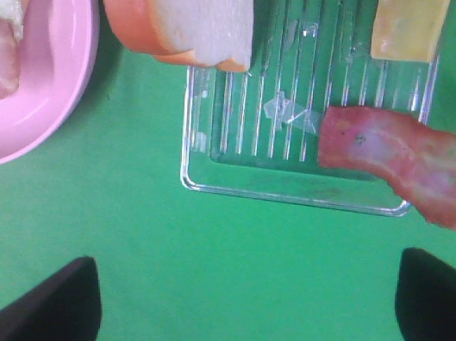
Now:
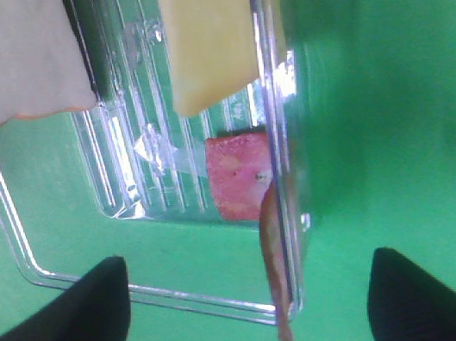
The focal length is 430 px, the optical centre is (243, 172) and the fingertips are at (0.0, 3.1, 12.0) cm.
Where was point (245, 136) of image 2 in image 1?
[360, 108]
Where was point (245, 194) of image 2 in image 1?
[343, 148]
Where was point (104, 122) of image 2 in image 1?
[244, 85]
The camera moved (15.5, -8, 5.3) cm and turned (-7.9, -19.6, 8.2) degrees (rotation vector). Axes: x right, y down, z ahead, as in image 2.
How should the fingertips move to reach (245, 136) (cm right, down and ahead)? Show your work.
In image 1: (360, 108)
Lens distortion: small
With the camera's turn undone = (360, 108) rotated by (7.9, 19.6, -8.2) degrees = (532, -4)
Disparity in x = 532 − 245 = 287 px
Pixels from centre = 532 − 243 = 289 px
Depth = (focal length × move right − pixels from centre × move ahead) / disparity = (430 × 15.5 − 289 × 5.3) / 287 = (6665 − 1531.7) / 287 = 5133.3 / 287 = 17.9 cm
Right of the camera = (x − centre x) × depth / focal length = (245 − 243) × 17.9 / 430 = 0.1 cm
Down from the camera = (y − centre y) × depth / focal length = (136 − 172) × 17.9 / 430 = -1.5 cm
From the fingertips = (right, down, depth) − fingertips = (0.1, -1.5, 17.9) − (0.0, 3.1, 12.0) = (0.1, -4.6, 5.9) cm
Between the fingers? no
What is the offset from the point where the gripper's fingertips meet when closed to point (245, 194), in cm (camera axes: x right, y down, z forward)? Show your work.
In image 1: (343, 148)
Lens distortion: small
With the camera's turn undone = (343, 148) rotated by (7.9, 19.6, -8.2) degrees = (513, 50)
Disparity in x = 513 − 245 = 268 px
Pixels from centre = 513 − 243 = 270 px
Depth = (focal length × move right − pixels from centre × move ahead) / disparity = (430 × 15.5 − 270 × 5.3) / 268 = (6665 − 1431) / 268 = 5234 / 268 = 19.5 cm
Right of the camera = (x − centre x) × depth / focal length = (245 − 243) × 19.5 / 430 = 0.1 cm
Down from the camera = (y − centre y) × depth / focal length = (194 − 172) × 19.5 / 430 = 1.0 cm
From the fingertips = (right, down, depth) − fingertips = (0.1, 1.0, 19.5) − (0.0, 3.1, 12.0) = (0.1, -2.1, 7.5) cm
Between the fingers? no
